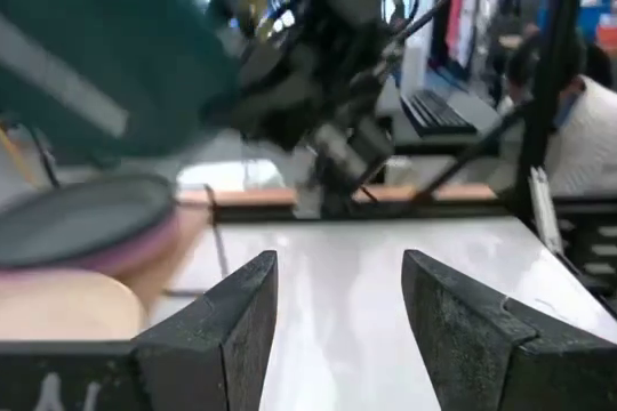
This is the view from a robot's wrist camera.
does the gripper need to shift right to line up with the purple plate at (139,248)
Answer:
nope
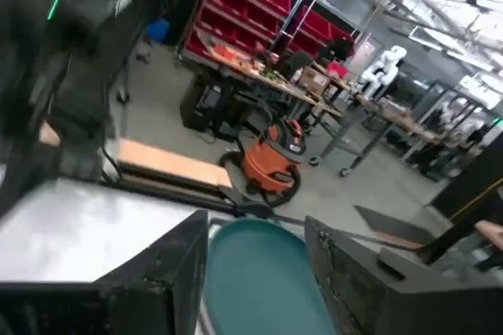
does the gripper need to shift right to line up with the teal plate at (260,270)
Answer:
yep
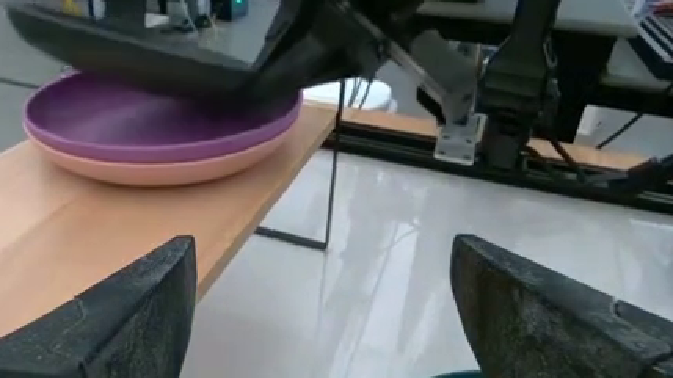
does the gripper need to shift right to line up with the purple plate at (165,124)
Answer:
nope
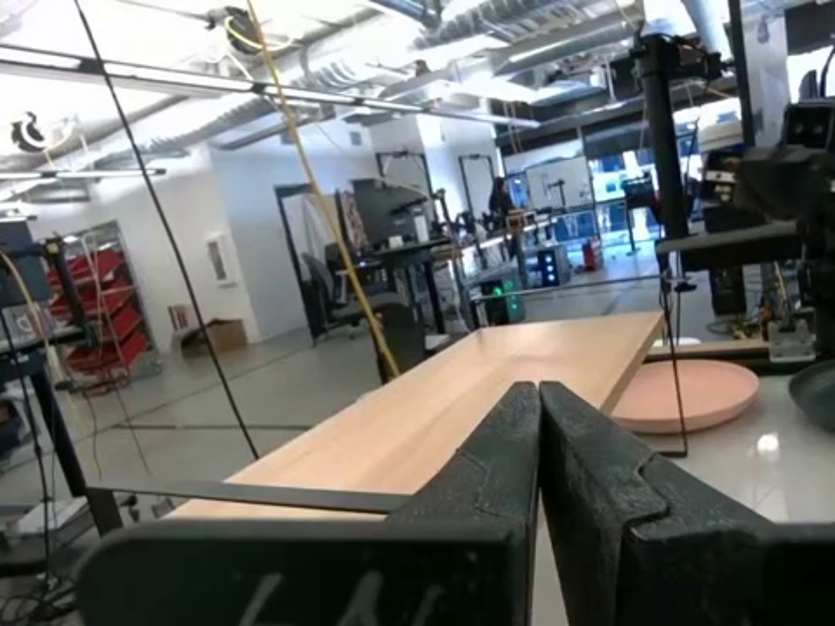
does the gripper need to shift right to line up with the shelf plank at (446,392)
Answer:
nope
